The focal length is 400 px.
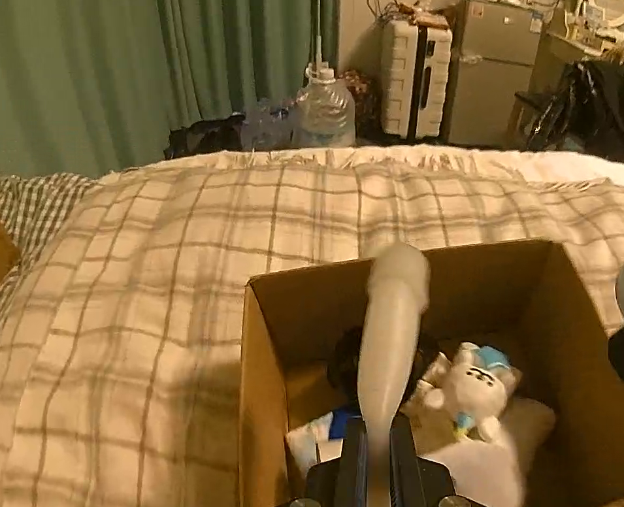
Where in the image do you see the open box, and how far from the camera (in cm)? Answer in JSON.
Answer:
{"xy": [598, 351], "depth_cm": 19.5}

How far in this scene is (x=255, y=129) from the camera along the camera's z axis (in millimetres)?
1868

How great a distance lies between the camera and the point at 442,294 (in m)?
0.280

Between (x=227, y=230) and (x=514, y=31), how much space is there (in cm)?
186.8

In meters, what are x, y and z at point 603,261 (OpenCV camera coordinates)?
(0.289, -0.005, 0.328)

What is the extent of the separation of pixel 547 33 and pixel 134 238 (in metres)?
2.287

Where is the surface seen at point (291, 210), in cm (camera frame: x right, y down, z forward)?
(-2.2, -4.6, 43.3)

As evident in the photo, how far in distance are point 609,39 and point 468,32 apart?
94.0 cm

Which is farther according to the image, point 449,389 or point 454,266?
point 454,266

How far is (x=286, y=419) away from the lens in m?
0.290

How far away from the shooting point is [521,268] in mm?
265

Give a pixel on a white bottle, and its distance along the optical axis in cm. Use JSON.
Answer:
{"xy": [393, 330], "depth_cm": 12.5}

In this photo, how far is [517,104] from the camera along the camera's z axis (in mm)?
1502

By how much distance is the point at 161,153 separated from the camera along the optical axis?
77.99 inches

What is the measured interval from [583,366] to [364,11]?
2.167m

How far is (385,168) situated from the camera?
50.8 cm

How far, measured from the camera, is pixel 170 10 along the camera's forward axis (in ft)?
5.813

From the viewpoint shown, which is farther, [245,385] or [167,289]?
[167,289]

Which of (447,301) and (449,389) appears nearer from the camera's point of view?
(449,389)
